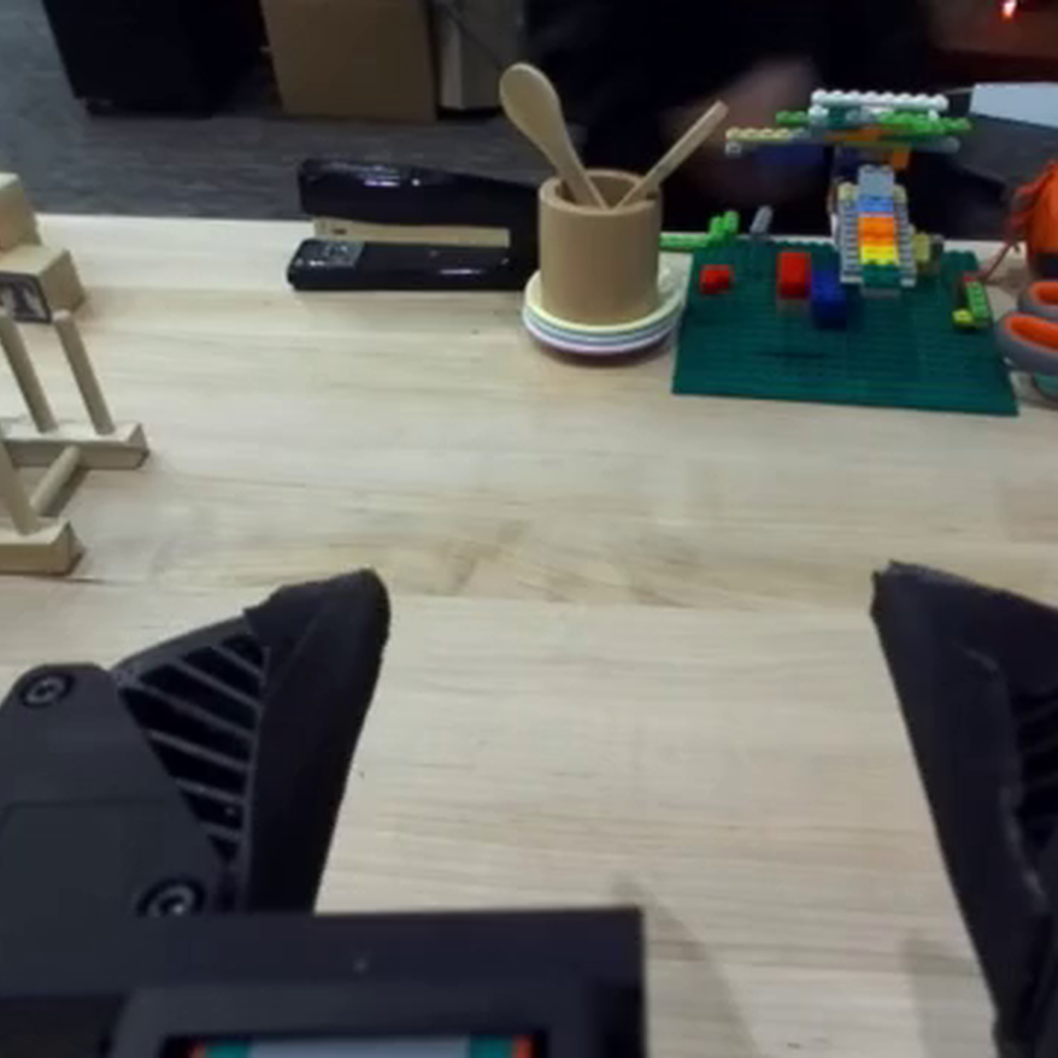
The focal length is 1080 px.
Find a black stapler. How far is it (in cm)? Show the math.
Location: (424, 230)
Endpoints: (412, 168), (412, 289)
Size in pixels = 289 - 168 = 121 px
Physical size ≈ 6.3 cm
Distance from the camera = focal length * physical size / size in pixels = 1080 * 6.3 / 121 = 56.2 cm
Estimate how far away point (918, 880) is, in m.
0.318
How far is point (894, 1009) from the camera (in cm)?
28.8
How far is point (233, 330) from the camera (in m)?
0.558
